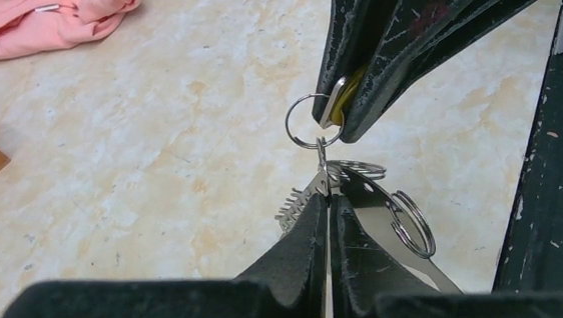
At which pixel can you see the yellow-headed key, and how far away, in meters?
[344,97], 0.125 meters

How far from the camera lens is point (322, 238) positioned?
4.36 inches

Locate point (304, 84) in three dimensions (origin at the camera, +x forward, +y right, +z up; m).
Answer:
(0.364, 0.020, 0.063)

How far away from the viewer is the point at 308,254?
98 mm

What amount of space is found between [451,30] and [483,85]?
230 mm

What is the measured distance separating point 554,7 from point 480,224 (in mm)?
224

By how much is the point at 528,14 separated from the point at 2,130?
0.489m

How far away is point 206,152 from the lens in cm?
34.5

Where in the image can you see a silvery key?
(298,205)

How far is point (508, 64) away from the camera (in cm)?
31.8

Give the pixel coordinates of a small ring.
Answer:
(304, 123)

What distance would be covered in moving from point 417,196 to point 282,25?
0.769 feet

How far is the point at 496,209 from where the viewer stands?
25.1cm

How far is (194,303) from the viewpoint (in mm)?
34

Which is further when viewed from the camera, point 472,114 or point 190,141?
point 190,141

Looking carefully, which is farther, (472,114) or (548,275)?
(472,114)

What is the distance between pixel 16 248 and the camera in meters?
0.337

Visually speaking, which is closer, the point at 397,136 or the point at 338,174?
the point at 338,174

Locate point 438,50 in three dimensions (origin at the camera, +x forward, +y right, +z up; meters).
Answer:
(0.131, 0.049, 0.034)

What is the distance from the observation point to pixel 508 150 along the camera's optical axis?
10.73 inches
